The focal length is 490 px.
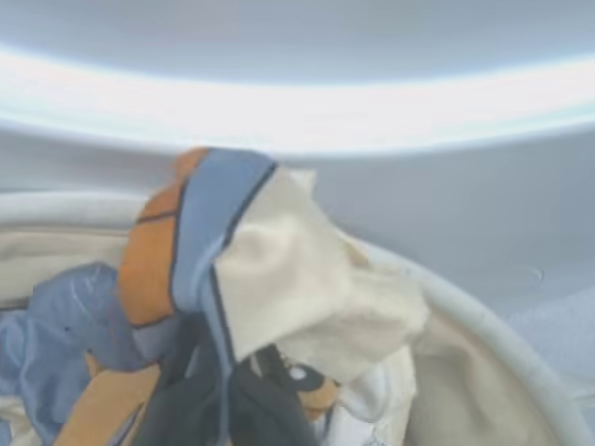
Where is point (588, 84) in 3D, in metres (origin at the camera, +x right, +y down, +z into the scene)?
(0.080, -0.038, 0.147)

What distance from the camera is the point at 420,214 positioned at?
0.622 ft

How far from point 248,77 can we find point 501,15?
0.07 m

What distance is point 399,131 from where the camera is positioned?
14.9 centimetres

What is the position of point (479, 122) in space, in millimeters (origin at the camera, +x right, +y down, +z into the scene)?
(52, -29, 149)

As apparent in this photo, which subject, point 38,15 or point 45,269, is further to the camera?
point 45,269

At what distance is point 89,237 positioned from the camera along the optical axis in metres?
0.15

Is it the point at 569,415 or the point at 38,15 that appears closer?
the point at 38,15

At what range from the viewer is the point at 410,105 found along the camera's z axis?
5.82 inches

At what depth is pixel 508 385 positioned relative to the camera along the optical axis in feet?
0.51

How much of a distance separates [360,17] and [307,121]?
31 mm

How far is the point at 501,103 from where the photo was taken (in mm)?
148

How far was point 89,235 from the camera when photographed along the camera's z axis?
0.15 metres

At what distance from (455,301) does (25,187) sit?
5.23 inches

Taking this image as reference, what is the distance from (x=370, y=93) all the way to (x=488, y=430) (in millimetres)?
117

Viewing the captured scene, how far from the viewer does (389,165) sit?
6.17 inches

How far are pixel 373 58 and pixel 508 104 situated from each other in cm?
4.2

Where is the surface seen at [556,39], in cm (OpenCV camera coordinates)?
(6.8, -4.9, 14.1)

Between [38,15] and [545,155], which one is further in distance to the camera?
[545,155]

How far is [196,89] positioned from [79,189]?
46mm

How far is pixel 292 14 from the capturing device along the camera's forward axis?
124 millimetres
